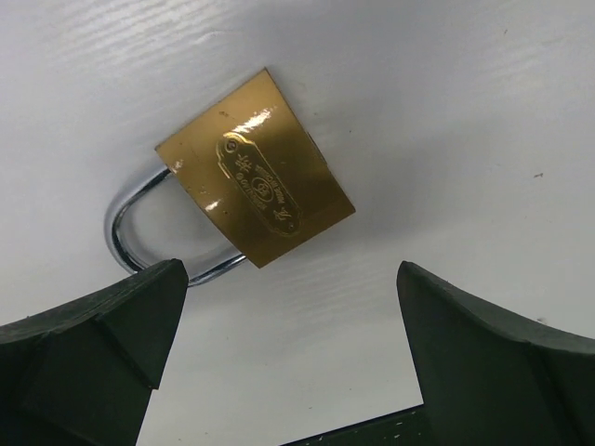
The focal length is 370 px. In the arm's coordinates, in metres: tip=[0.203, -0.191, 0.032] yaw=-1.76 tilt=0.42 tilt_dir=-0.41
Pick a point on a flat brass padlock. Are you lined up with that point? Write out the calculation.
Flat brass padlock: pixel (256, 167)
Where the gripper would land: (289, 255)
Offset right in the picture ≈ -0.011 m
Offset up in the picture ≈ 0.041 m
Picture right, in the arm's axes = (cos(yaw), sin(yaw)) = (cos(-1.76), sin(-1.76)) = (-0.188, -0.982)
Picture up, in the arm's axes = (-sin(yaw), cos(yaw)) = (0.982, -0.188)
Move = offset right * picture right + offset up * picture up = -0.011 * (-0.188, -0.982) + 0.041 * (0.982, -0.188) = (0.042, 0.003) m
New position = tip + move = (0.203, -0.191) + (0.042, 0.003) = (0.245, -0.188) m
Distance to move = sqrt(0.042^2 + 0.003^2) = 0.042 m
Lined up (within 0.02 m)? 0.042 >= 0.02, so no
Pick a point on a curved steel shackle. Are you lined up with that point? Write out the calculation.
Curved steel shackle: pixel (119, 223)
Where the gripper would land: (289, 255)
Offset right in the picture ≈ -0.072 m
Offset up in the picture ≈ 0.012 m
Picture right, in the arm's axes = (cos(yaw), sin(yaw)) = (cos(-1.76), sin(-1.76)) = (-0.188, -0.982)
Picture up, in the arm's axes = (-sin(yaw), cos(yaw)) = (0.982, -0.188)
Move = offset right * picture right + offset up * picture up = -0.072 * (-0.188, -0.982) + 0.012 * (0.982, -0.188) = (0.025, 0.068) m
New position = tip + move = (0.203, -0.191) + (0.025, 0.068) = (0.228, -0.123) m
Distance to move = sqrt(0.025^2 + 0.068^2) = 0.072 m
Lined up (within 0.02 m)? 0.072 >= 0.02, so no
